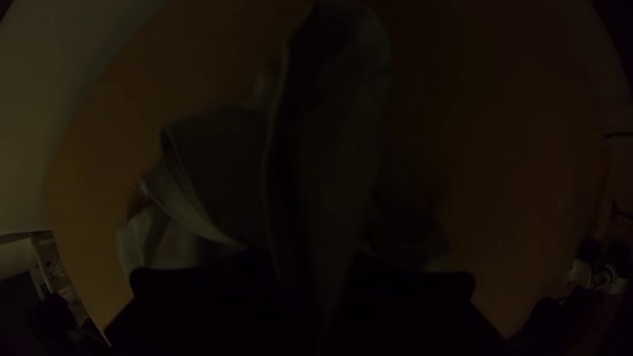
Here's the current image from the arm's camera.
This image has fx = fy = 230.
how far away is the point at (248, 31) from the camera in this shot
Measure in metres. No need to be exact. 0.19 m
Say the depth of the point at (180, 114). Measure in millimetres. 204 mm
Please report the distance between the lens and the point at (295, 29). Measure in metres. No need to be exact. 0.15 m
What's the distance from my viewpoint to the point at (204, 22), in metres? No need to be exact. 0.20 m
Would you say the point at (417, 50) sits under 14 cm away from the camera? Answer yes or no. No
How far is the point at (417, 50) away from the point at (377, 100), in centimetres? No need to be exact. 9 cm
